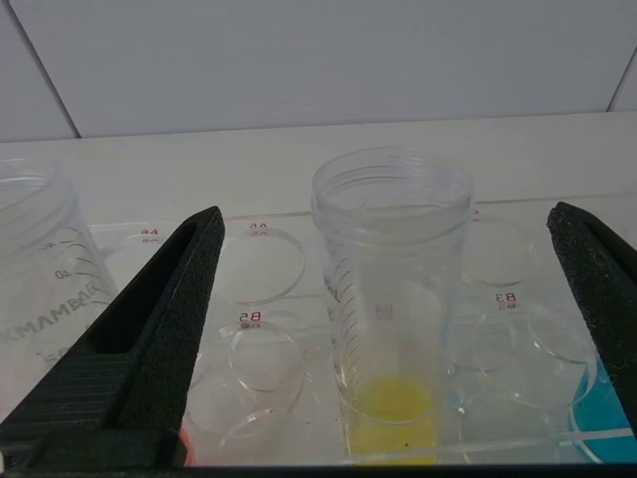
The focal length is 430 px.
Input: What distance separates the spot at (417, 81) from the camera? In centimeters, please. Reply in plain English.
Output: The camera sees the spot at (417, 81) at a depth of 43.5 cm.
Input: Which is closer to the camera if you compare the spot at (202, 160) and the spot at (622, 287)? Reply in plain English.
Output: Depth-wise, of the spot at (202, 160) and the spot at (622, 287), the nearer is the spot at (622, 287).
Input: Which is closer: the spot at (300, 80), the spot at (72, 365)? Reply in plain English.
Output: For the spot at (300, 80) versus the spot at (72, 365), closer to the camera is the spot at (72, 365).
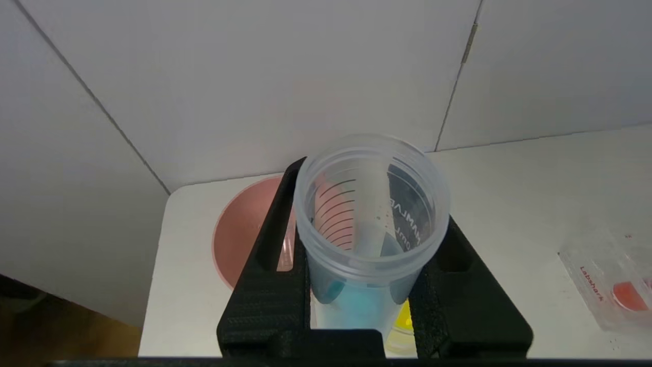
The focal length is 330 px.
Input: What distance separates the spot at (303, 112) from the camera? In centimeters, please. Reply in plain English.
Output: The camera sees the spot at (303, 112) at a depth of 39.6 cm.
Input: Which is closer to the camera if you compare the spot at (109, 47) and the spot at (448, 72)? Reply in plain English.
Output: Depth-wise, of the spot at (109, 47) and the spot at (448, 72), the nearer is the spot at (109, 47).
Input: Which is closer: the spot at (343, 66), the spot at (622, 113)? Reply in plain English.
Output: For the spot at (343, 66) versus the spot at (622, 113), closer to the camera is the spot at (343, 66).
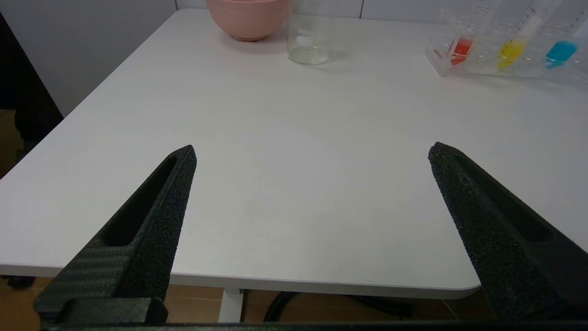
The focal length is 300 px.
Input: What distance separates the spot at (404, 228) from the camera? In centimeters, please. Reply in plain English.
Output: The camera sees the spot at (404, 228) at a depth of 25.2 cm.
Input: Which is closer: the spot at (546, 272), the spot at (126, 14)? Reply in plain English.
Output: For the spot at (546, 272) versus the spot at (126, 14), closer to the camera is the spot at (546, 272).
